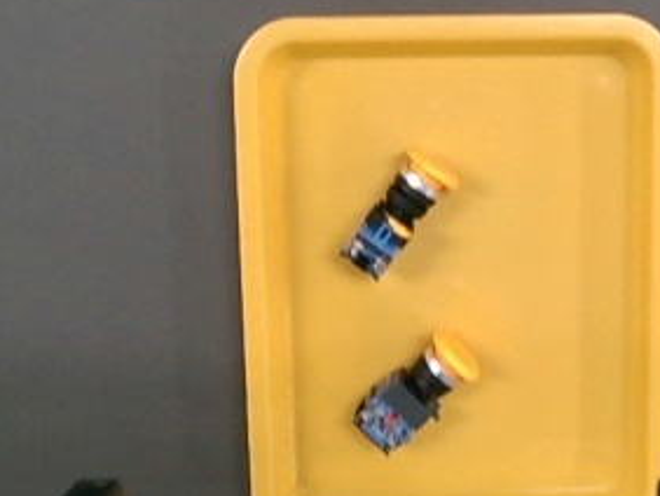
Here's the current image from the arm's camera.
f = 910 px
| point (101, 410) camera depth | 62.2 cm |
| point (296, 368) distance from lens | 60.1 cm |
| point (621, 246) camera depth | 56.7 cm |
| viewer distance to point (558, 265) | 57.3 cm |
